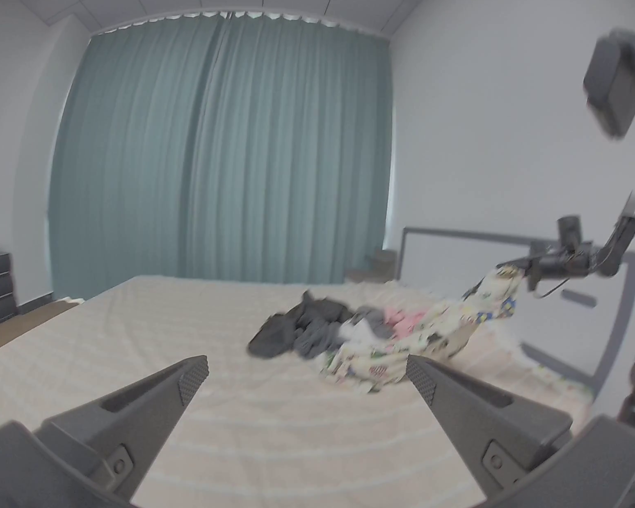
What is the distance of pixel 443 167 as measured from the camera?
1.229 meters

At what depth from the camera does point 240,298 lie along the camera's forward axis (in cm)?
108.4

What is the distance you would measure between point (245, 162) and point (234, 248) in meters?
0.692

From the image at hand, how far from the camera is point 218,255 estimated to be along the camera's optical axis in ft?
5.191

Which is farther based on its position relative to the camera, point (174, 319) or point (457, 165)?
point (457, 165)

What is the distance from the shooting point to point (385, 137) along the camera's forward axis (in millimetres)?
1791

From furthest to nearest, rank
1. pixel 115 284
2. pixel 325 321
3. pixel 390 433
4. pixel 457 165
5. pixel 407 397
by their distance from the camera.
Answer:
1. pixel 115 284
2. pixel 457 165
3. pixel 325 321
4. pixel 407 397
5. pixel 390 433

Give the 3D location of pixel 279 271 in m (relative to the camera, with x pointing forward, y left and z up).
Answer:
(1.722, 0.311, -0.147)

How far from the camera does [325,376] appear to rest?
1.772 ft

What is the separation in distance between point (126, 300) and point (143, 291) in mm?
159

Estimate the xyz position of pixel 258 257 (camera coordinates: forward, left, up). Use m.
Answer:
(1.662, 0.474, -0.028)

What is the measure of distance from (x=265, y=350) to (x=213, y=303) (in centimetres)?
51.1

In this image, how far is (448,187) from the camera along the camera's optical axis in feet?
3.933

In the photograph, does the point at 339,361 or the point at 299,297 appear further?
the point at 299,297

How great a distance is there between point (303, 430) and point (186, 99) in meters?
2.166

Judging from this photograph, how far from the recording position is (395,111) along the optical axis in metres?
1.738

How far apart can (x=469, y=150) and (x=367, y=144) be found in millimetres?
963

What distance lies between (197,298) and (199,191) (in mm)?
904

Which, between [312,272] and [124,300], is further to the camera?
[312,272]

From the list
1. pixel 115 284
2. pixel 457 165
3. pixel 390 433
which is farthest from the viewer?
pixel 115 284

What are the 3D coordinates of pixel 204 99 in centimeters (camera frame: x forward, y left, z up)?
(135.9, 90.7, 127.0)

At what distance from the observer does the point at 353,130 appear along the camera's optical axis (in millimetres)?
1714

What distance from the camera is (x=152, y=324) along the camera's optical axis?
0.668 metres
